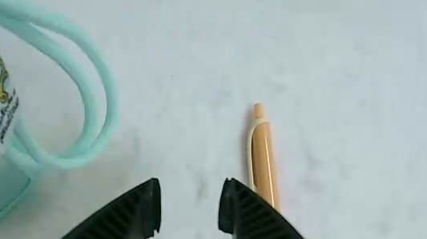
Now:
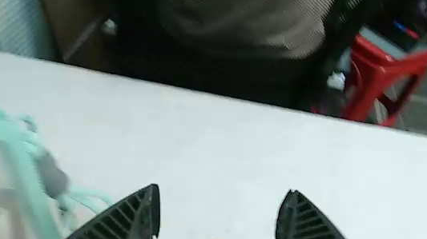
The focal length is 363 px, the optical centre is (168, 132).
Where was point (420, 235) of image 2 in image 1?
out of view
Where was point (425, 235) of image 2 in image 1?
out of view
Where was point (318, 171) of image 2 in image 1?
[426, 36]
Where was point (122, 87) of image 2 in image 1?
out of view
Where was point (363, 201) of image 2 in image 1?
out of view
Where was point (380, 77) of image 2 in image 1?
out of view
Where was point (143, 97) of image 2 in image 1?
out of view
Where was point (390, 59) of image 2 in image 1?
out of view
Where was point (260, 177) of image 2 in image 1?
[339, 41]
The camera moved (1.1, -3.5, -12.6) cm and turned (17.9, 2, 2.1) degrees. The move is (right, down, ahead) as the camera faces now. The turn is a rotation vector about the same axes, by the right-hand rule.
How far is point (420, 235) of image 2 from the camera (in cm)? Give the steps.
In image 1: out of view, so can't triangulate
Depth by eye ≈ 37.2 cm
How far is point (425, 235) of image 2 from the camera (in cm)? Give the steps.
In image 1: out of view, so can't triangulate
Depth by eye ≈ 37.3 cm
